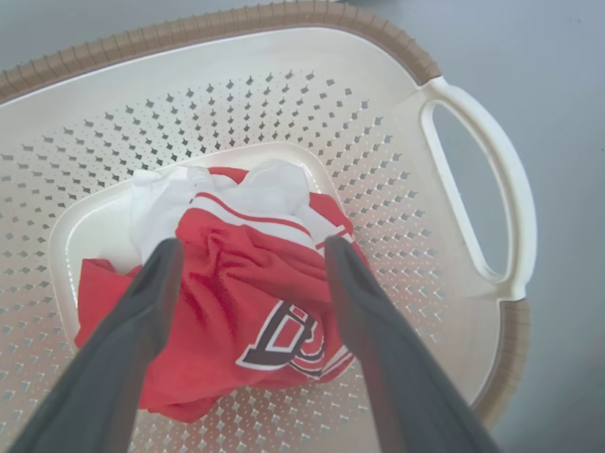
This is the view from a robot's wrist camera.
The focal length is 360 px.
### Tell me the distance from the viewpoint to the basket at pixel [13, 156]. Give it in inches. A rough figure will do.
8 inches, roughly.

### Tell me the distance from the viewpoint to the point at [456, 15]. Give it in inches. A rough figure will do.
I'd say 15 inches.

### How much distance lies between the basket at pixel [13, 156] and the point at [484, 235], point to point (inches)? A rough figure will do.
That's roughly 15 inches.

### What's the camera depth reading for the point at [484, 235] (inches)? A rough figure will do.
Maybe 14 inches.

### Range to the point at [287, 14] (inches)? A rough figure will do.
About 7 inches.

